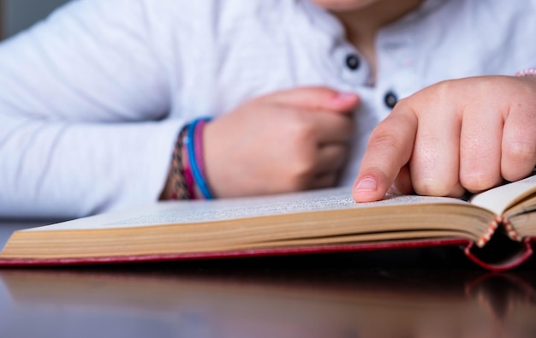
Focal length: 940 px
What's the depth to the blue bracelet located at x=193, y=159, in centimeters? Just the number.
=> 49
